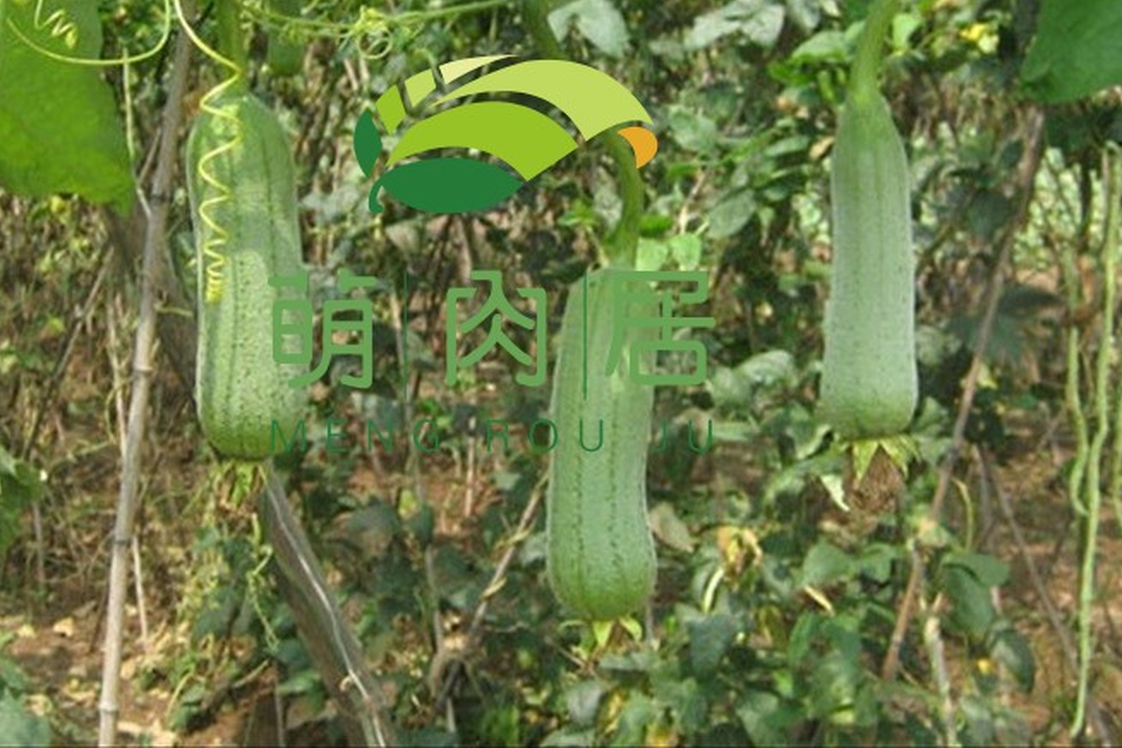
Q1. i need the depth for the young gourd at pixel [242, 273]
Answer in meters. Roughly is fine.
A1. 1.4 m.

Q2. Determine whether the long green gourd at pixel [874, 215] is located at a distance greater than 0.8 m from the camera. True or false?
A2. True.

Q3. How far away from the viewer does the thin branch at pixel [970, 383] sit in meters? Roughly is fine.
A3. 2.2 m.

